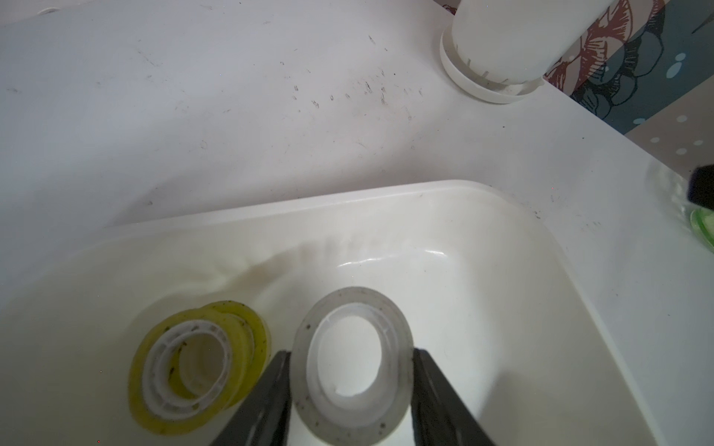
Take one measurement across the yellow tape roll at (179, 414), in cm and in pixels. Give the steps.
Actual size ≈ 4.6 cm
Edges: (136, 351), (237, 392)
Size in pixels = √((237 − 136)² + (392 − 351)²) = 109 px
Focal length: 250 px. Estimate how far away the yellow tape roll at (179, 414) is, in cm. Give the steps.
Distance = focal length × actual size / size in pixels = 250 × 4.6 / 109 = 10.6 cm
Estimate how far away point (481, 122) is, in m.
0.26
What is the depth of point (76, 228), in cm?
15.8
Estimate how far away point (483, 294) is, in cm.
17.7
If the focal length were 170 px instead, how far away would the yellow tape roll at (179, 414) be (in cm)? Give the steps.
Distance = focal length × actual size / size in pixels = 170 × 4.6 / 109 = 7.2 cm
